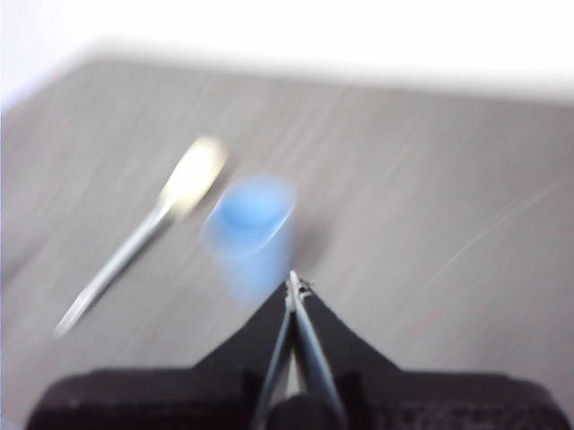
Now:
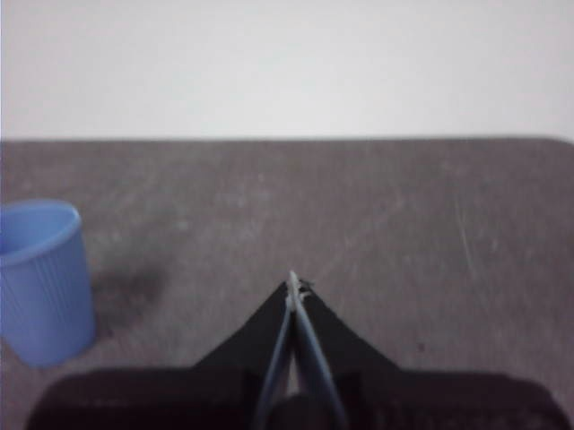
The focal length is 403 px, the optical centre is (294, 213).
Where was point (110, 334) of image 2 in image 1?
hidden
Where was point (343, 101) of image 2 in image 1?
[499, 73]
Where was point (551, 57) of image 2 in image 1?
out of view
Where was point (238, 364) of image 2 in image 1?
on the gripper
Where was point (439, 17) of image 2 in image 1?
out of view
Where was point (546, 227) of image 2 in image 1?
out of view
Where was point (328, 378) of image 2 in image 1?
on the gripper
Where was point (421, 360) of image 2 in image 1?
[504, 366]
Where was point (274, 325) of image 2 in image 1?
on the gripper
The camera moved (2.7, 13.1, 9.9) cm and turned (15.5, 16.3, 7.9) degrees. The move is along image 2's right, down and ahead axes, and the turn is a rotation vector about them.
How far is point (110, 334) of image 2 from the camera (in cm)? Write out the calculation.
In image 1: hidden, so can't triangulate
Estimated depth: about 33.0 cm
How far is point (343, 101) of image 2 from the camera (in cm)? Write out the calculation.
In image 1: (499, 73)
Lens distortion: small
With the camera's turn undone = (499, 73) rotated by (-15.5, -16.3, -7.9) degrees = (352, 179)
Shift in y = 179 - 101 = 78 px
Pixels from centre = 179 - 213 = -34 px
Depth = (focal length * move down - pixels from centre * move ahead) / shift = (403 * 13.1 - (-34) * 9.9) / 78 = (5279.3 - (-336.6)) / 78 = 5615.9 / 78 = 72.0 cm
